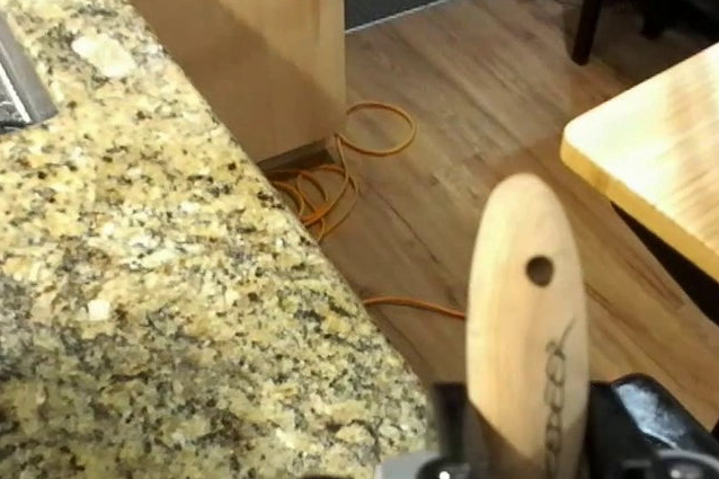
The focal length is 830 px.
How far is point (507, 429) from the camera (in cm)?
15.1
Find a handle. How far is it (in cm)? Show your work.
Position in the image: (526, 342)
Edges: (467, 380), (588, 380)
Apparent size = 588 - 467 = 121 px
Actual size ≈ 2.2 cm
Distance = focal length · actual size / apparent size = 830 · 2.2 / 121 = 15.1 cm
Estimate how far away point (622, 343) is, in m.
1.55
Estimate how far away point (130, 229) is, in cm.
50.3
